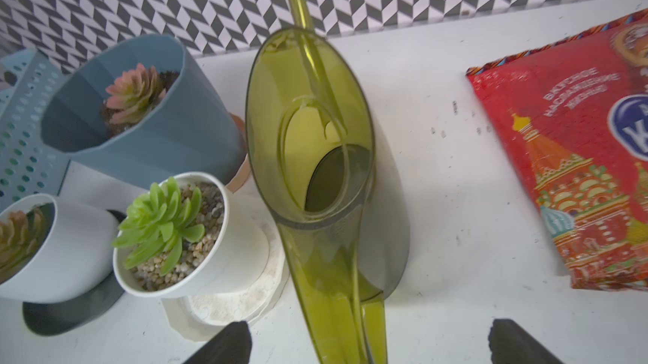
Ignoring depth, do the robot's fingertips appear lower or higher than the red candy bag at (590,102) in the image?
Lower.
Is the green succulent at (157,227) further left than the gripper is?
Yes.
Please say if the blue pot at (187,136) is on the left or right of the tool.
Left.
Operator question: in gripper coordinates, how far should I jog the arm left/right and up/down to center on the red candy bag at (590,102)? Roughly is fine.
21 cm right / 5 cm up.
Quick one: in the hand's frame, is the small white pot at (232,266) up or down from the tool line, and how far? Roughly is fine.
5 cm down.
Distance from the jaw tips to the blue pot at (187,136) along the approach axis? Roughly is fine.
16 cm.
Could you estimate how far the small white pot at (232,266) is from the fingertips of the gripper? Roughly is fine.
14 cm.
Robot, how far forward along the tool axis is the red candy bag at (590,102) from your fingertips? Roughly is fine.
18 cm.
